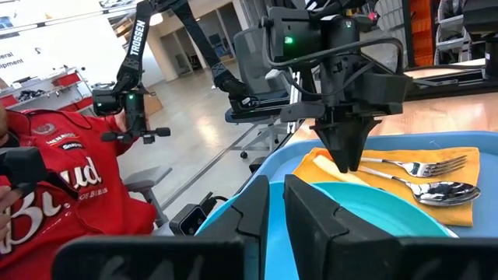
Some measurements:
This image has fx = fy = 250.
Compute the lateral displacement of the yellow napkin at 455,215 from the center of the fingertips.
(a) left by 20.3cm
(b) right by 20.3cm
Answer: b
Compute the lateral displacement of the spoon at 438,194 from the center of the fingertips.
(a) left by 20.0cm
(b) right by 20.0cm
Answer: b
Compute the lateral displacement of the fork at 419,169 from the center of the fingertips.
(a) left by 20.6cm
(b) right by 20.6cm
Answer: b
